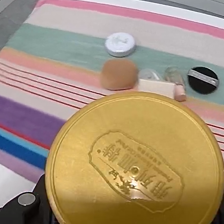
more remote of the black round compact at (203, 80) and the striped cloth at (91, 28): The striped cloth
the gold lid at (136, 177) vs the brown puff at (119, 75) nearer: The gold lid
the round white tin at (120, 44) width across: 60 mm
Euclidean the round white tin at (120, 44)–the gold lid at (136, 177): 399 mm
